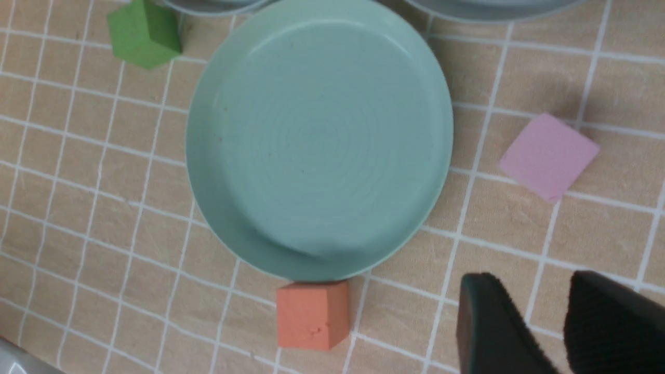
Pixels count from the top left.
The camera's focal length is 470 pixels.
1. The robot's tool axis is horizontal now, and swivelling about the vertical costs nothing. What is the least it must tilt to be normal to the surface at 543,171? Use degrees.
90
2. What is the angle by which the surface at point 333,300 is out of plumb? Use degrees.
4
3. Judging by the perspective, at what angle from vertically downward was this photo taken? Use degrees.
23
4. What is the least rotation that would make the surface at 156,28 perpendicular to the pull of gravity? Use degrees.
87
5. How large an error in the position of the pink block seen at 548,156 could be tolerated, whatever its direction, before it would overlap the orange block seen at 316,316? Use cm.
11.6
